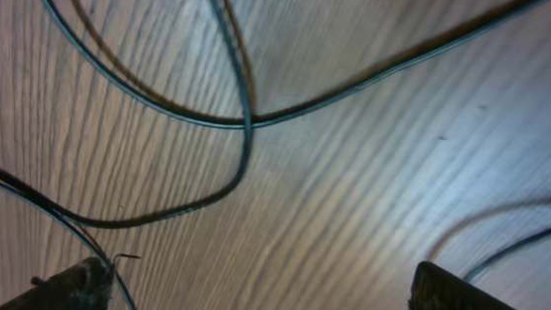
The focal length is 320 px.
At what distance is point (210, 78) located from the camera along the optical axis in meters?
0.182

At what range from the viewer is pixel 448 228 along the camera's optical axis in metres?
0.203

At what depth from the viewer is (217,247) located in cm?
23.6

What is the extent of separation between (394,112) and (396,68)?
0.024 metres

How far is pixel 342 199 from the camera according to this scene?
0.204 meters

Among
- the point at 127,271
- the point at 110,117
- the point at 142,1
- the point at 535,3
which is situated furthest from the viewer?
the point at 127,271

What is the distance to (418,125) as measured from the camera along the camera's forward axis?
0.584ft

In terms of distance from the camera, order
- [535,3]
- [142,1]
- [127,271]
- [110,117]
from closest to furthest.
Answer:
[535,3]
[142,1]
[110,117]
[127,271]

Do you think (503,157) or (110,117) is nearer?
(503,157)

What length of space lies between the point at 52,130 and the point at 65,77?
4.2cm

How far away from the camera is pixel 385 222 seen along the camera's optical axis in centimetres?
20.7

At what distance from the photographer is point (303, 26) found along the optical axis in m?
0.164

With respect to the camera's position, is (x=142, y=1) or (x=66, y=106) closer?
(x=142, y=1)

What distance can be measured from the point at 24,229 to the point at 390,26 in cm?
30.6

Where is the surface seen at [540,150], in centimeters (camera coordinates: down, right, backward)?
(-0.2, 14.1, -17.5)

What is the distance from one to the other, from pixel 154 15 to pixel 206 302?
0.218m

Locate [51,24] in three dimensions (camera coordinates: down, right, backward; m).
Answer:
(-0.075, -0.129, -0.180)

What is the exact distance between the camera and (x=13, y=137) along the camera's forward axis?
0.217 metres

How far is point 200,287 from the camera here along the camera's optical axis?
257mm

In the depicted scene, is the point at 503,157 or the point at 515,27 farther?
the point at 503,157

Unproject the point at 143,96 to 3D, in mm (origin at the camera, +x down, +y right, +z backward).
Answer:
(-32, -74, -178)

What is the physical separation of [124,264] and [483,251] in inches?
10.33

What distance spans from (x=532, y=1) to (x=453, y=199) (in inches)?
4.18
